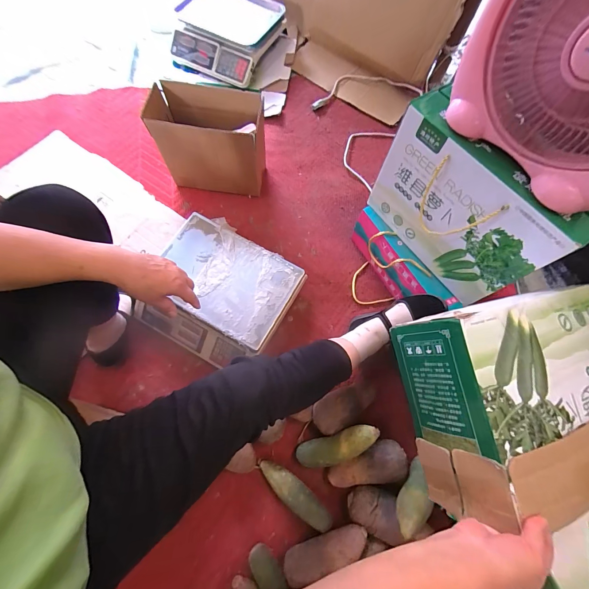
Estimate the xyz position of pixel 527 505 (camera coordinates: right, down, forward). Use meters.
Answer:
(0.271, 0.246, 0.336)

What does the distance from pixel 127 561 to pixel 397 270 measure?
72.0cm

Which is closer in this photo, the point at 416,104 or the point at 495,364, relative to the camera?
the point at 495,364

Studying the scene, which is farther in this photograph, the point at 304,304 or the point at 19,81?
the point at 19,81

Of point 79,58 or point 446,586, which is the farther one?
point 79,58

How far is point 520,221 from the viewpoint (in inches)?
18.38

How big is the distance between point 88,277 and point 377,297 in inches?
25.99

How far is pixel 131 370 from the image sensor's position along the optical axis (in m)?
0.710

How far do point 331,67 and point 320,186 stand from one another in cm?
59.3

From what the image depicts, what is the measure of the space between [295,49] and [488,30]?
98.7 centimetres

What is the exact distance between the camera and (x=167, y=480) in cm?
38.0

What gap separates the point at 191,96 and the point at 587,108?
31.16 inches

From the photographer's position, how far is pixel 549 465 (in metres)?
0.352

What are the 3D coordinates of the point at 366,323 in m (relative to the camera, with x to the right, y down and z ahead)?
(0.167, 0.068, 0.672)

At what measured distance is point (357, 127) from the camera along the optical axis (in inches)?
41.07

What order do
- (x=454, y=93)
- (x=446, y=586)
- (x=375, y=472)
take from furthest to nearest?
(x=375, y=472) → (x=454, y=93) → (x=446, y=586)

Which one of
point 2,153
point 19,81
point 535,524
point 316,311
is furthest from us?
point 19,81

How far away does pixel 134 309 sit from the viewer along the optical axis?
0.749 m

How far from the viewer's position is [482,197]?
493mm

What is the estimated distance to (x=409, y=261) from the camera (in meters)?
0.693

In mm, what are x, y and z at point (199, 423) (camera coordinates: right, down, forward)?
(-127, 172, 385)

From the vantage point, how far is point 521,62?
41.2 centimetres

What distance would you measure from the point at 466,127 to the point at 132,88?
45.30 inches
